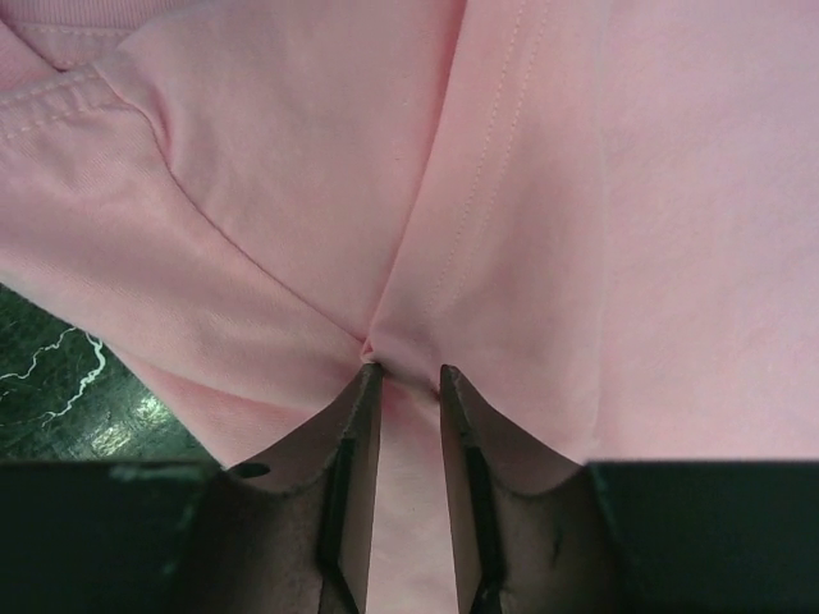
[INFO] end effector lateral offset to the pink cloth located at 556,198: 4.6 centimeters to the right
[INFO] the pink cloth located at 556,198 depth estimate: 15.5 centimeters
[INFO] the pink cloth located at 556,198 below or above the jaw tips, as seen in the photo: above
